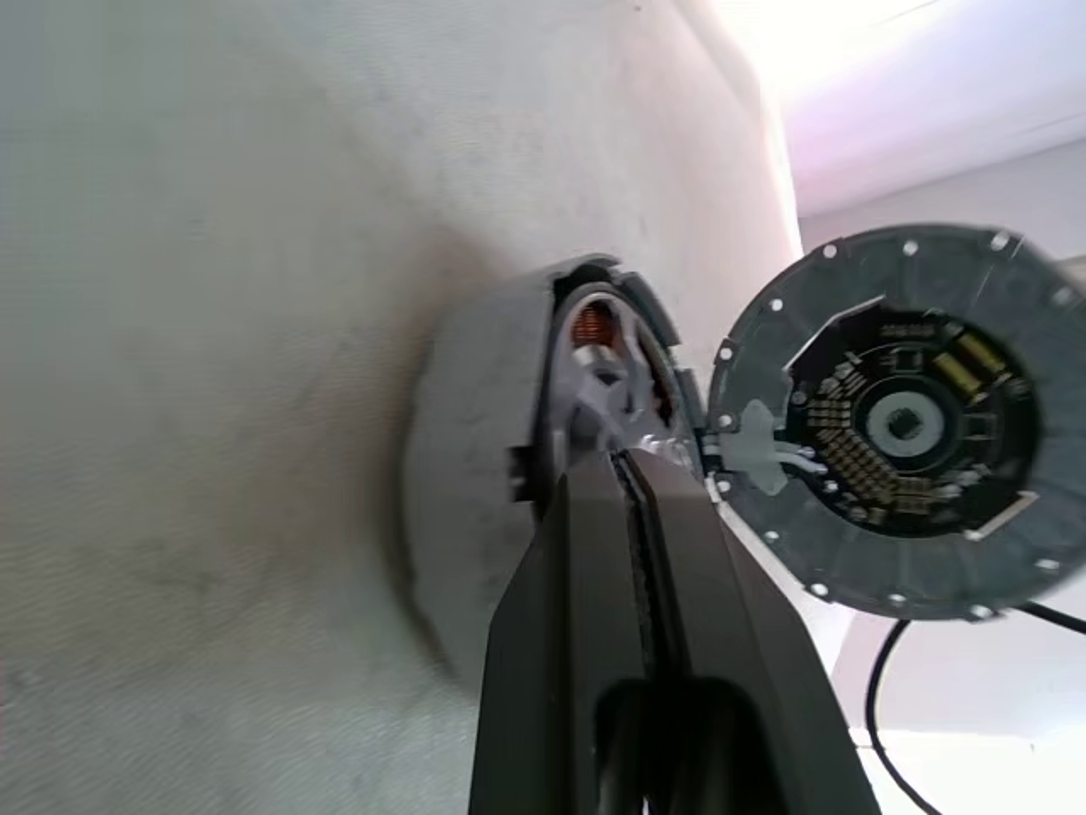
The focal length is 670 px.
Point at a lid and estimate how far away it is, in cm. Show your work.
Pixel: (900, 391)
Opposite edges: (895, 228), (895, 615)
Span in pixels = 615 − 228 = 387 px
Real span ≈ 8.2 cm
Depth = focal length × real span / span in pixels = 670 × 8.2 / 387 = 14.2 cm
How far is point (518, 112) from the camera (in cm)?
19.1
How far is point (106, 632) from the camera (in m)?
0.079
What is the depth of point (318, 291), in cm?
11.6
